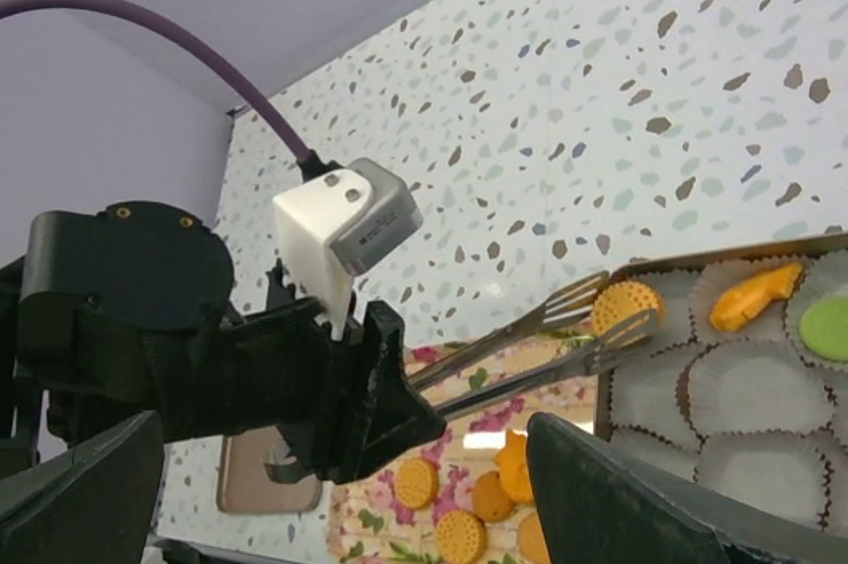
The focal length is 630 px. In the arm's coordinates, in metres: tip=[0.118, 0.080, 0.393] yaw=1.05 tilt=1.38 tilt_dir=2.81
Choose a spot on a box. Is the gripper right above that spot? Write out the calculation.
Box: at (722, 257)
Going straight down, the gripper lands at: (766, 556)
Offset right in the image: about 0.029 m (measured parallel to the ground, though from here the point appears left of the landing spot)
Offset up in the image: about 0.192 m
Image right, in the arm's axes = (cos(yaw), sin(yaw)) = (cos(1.05), sin(1.05)) = (0.498, 0.867)
Image up, in the arm's axes = (-sin(yaw), cos(yaw)) = (-0.867, 0.498)
Move = offset right * image right + offset up * image up = 0.029 * (0.498, 0.867) + 0.192 * (-0.867, 0.498) = (-0.152, 0.121) m
Target = tip + move = (0.118, 0.080) + (-0.152, 0.121) = (-0.034, 0.201) m
Length of the move = sqrt((-0.152)^2 + 0.121^2) = 0.194 m
Lined up (within 0.02 m)? 0.194 >= 0.02, so no
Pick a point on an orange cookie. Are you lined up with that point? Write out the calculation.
Orange cookie: at (624, 305)
Going straight down, the gripper lands at: (766, 556)
Offset right in the image: about -0.040 m
Offset up in the image: about 0.181 m
Image right, in the arm's axes = (cos(yaw), sin(yaw)) = (cos(1.05), sin(1.05)) = (0.498, 0.867)
Image up, in the arm's axes = (-sin(yaw), cos(yaw)) = (-0.867, 0.498)
Move = offset right * image right + offset up * image up = -0.040 * (0.498, 0.867) + 0.181 * (-0.867, 0.498) = (-0.177, 0.055) m
Target = tip + move = (0.118, 0.080) + (-0.177, 0.055) = (-0.059, 0.135) m
Length of the move = sqrt((-0.177)^2 + 0.055^2) = 0.185 m
Lined up (within 0.02 m)? 0.185 >= 0.02, so no
